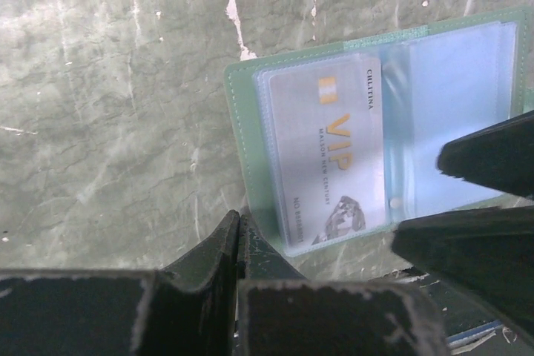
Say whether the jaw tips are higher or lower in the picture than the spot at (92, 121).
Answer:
In the picture, the jaw tips appear lower than the spot at (92, 121).
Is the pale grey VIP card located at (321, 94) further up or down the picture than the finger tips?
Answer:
The pale grey VIP card located at (321, 94) is further up in the picture.
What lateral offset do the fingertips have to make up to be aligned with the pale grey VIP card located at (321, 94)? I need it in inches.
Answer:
1.4 in right, roughly.
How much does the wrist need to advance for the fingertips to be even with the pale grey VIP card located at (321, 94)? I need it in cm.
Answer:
3.9 cm or so.
